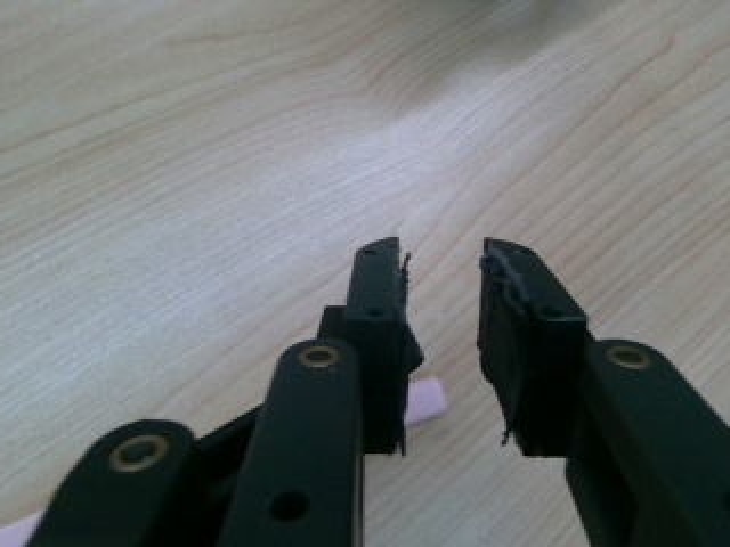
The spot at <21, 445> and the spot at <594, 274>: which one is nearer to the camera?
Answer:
the spot at <21, 445>
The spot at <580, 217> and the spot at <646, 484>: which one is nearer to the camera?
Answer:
the spot at <646, 484>
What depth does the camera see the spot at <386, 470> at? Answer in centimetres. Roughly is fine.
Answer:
approx. 16 cm
